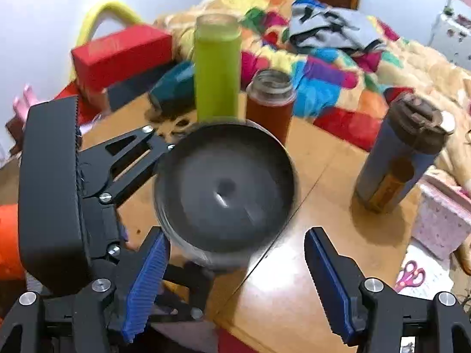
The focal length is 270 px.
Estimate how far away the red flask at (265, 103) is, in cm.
32.3
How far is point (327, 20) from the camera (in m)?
0.768
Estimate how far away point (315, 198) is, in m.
0.343
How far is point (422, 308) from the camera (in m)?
0.061
